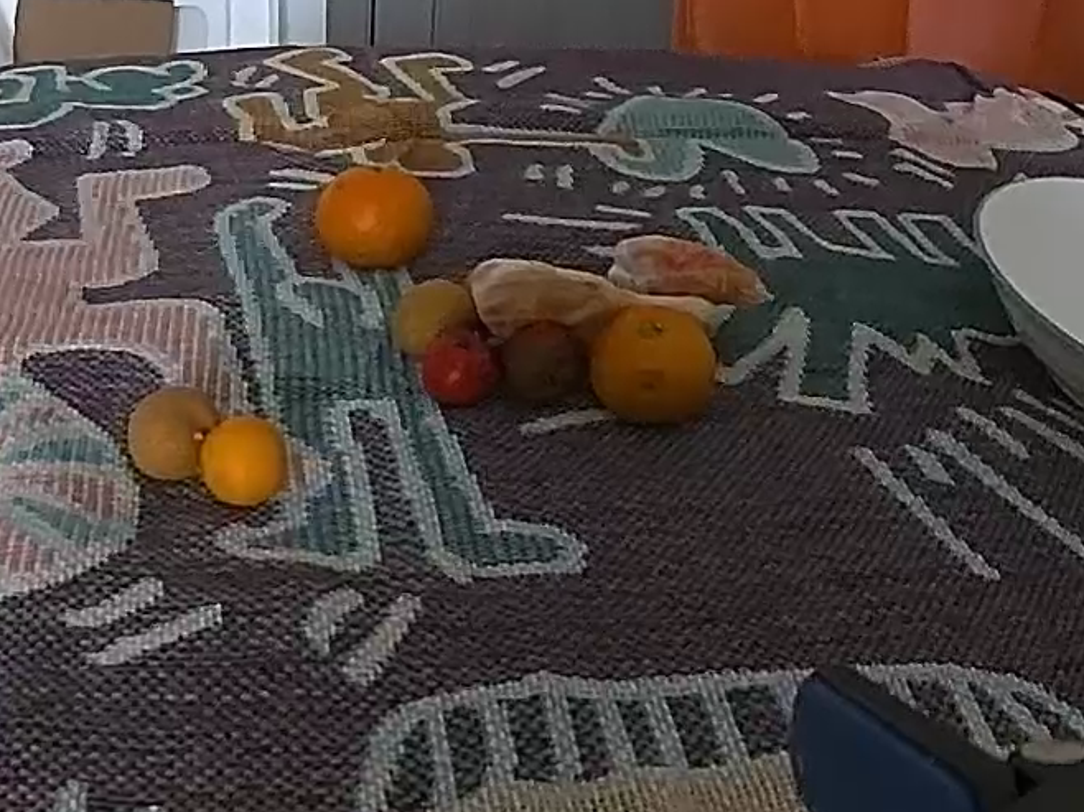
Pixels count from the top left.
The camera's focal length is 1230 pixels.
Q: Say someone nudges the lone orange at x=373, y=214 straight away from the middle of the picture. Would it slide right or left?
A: Left
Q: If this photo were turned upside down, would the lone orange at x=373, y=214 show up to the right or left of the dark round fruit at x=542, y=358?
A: Right
